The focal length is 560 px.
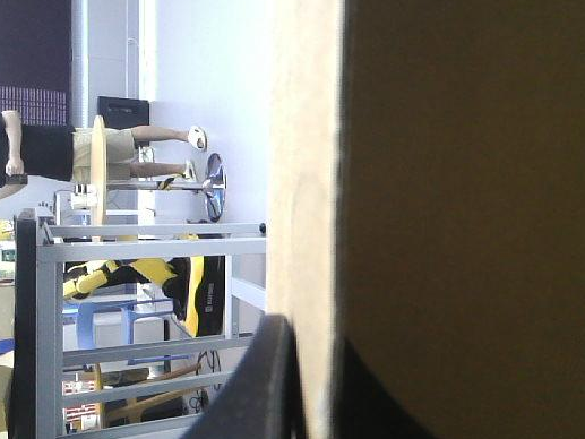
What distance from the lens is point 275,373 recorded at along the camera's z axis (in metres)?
0.09

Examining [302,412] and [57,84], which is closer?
[302,412]

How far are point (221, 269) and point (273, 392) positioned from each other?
3.71 metres

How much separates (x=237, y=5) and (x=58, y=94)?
2.13 meters

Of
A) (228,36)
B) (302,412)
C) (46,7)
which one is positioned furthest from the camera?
(46,7)

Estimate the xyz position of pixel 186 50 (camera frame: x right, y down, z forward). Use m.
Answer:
(-0.797, -1.271, 4.184)

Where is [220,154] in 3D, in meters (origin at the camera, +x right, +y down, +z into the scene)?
(-0.470, -0.423, 3.620)

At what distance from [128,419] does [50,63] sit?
307.8cm

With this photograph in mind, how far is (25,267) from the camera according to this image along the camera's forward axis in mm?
1270

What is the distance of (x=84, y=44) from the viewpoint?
15.341 ft

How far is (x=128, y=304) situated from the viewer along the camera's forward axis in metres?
4.27

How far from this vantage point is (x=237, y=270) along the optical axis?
3.49 meters

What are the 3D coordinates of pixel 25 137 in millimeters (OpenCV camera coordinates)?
(-1665, -514, 3517)

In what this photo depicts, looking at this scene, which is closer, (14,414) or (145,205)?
(14,414)

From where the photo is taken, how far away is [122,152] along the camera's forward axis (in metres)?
3.98

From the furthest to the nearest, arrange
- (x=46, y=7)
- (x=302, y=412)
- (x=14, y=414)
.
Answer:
(x=46, y=7), (x=14, y=414), (x=302, y=412)

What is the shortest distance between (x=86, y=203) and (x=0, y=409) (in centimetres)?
259.2

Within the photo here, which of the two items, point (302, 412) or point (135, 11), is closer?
point (302, 412)

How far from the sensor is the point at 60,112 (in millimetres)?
4651

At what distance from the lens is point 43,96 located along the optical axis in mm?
4579

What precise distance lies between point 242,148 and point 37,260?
202.2cm

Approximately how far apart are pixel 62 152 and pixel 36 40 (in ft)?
4.79

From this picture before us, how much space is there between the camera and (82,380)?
292.4 cm
